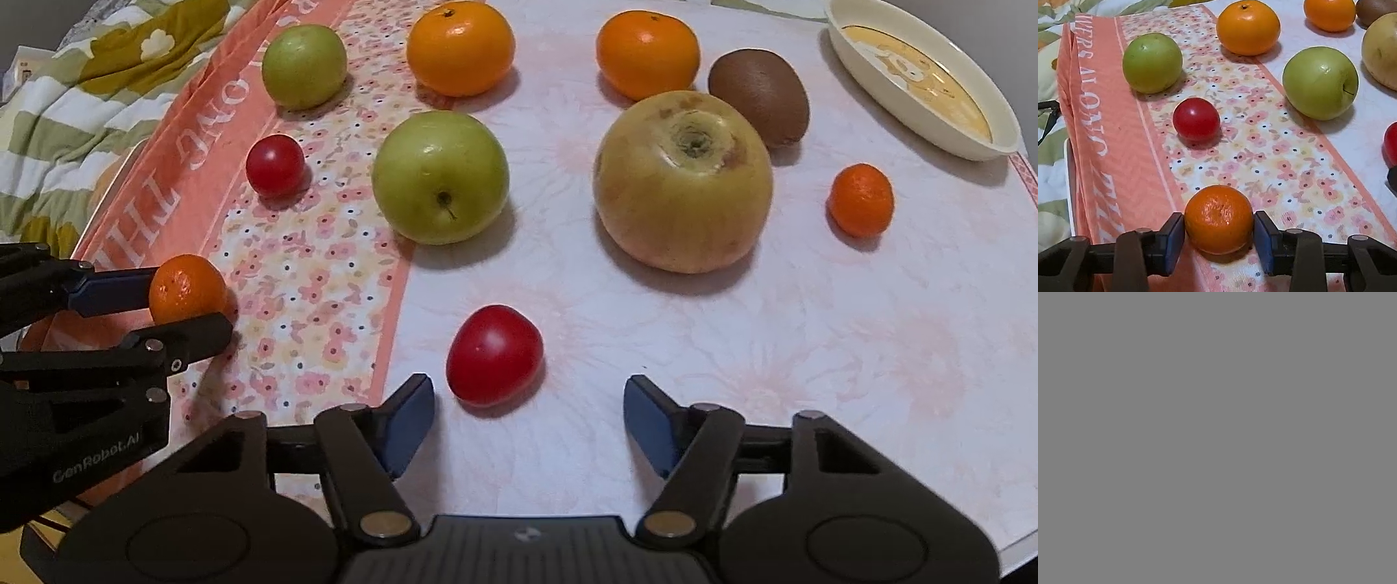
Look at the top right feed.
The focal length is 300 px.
Of pixel column 1178, row 130 and pixel column 1282, row 205, the camera is closer to pixel column 1282, row 205.
Of pixel column 1231, row 83 and the small mandarin near column 1219, row 219, the camera is closer to the small mandarin near column 1219, row 219.
Of pixel column 1280, row 0 and pixel column 1119, row 112, the camera is closer to pixel column 1119, row 112.
Of pixel column 1148, row 238 and pixel column 1325, row 56, the camera is closer to pixel column 1148, row 238.
The distance separating pixel column 1178, row 130 and the small mandarin near column 1219, row 219 is roughly 83 millimetres.
